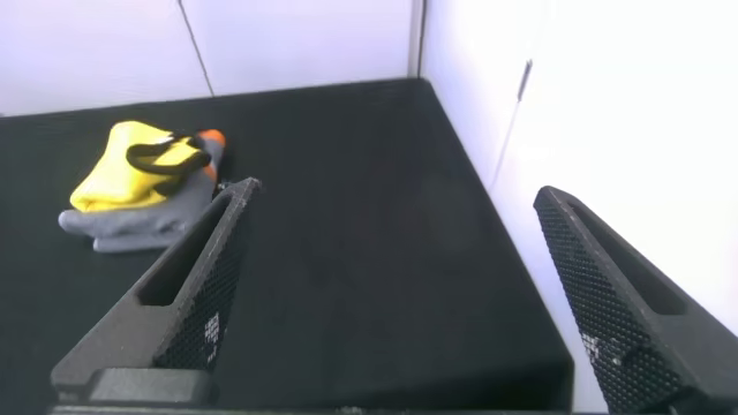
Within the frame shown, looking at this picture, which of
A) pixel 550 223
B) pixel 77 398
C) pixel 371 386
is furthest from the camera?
pixel 371 386

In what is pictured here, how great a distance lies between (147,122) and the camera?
0.682 m

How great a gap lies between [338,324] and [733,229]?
33.2 centimetres

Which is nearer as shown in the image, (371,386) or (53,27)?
(371,386)

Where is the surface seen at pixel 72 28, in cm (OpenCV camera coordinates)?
(-50.5, -31.5, 63.6)

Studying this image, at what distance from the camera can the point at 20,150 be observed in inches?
25.35

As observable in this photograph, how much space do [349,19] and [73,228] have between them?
1.813ft

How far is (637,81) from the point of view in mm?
272

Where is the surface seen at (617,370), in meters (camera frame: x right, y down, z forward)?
(0.057, 0.036, 0.084)

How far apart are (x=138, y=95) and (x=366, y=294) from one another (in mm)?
627

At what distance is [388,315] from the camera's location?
1.357 ft

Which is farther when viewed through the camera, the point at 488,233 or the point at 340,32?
the point at 340,32

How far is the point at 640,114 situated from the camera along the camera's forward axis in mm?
272

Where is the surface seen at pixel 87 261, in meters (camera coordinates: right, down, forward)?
(-0.358, 0.063, 0.476)

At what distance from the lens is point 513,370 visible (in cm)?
37.6

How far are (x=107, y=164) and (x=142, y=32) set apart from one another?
0.309 metres

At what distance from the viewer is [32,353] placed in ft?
1.301

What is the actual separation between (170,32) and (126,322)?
2.445ft

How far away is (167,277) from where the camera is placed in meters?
0.085

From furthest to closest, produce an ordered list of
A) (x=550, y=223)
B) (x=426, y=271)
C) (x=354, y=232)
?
(x=354, y=232)
(x=426, y=271)
(x=550, y=223)

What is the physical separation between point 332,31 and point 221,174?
1.129 feet

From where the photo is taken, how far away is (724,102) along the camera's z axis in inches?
8.52
